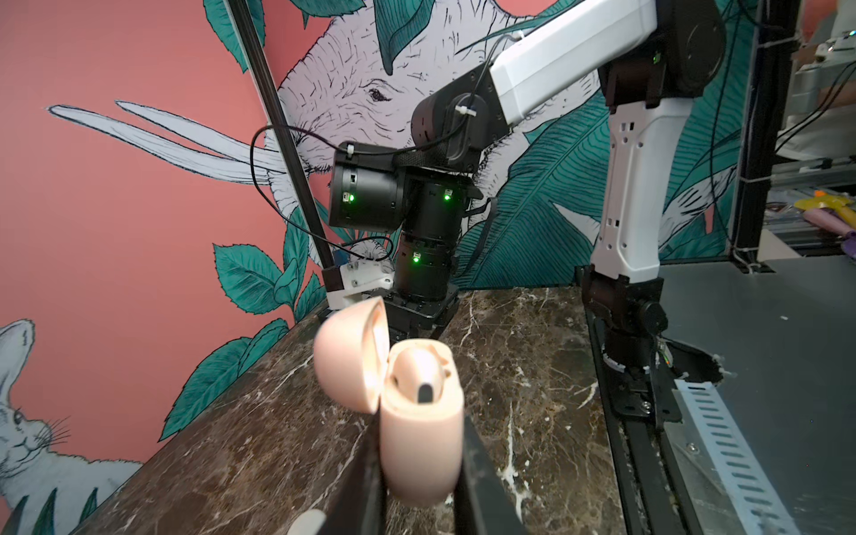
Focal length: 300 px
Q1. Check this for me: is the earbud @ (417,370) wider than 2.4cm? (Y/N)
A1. N

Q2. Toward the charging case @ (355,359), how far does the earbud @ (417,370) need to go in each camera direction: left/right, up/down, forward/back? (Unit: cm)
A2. left: 1.6cm, up: 0.1cm and forward: 0.6cm

